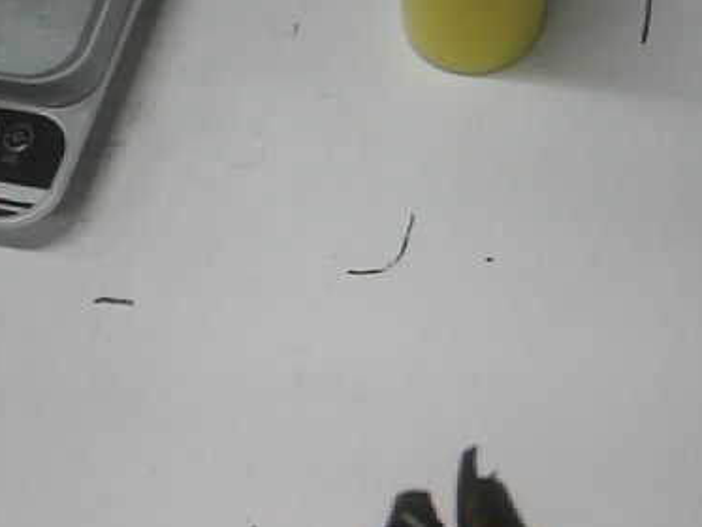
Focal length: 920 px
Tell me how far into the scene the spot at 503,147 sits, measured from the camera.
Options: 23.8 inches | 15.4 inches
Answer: 15.4 inches
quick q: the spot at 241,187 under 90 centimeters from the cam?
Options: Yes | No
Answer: Yes
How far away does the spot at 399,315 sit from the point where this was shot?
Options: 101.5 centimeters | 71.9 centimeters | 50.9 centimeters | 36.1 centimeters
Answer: 36.1 centimeters
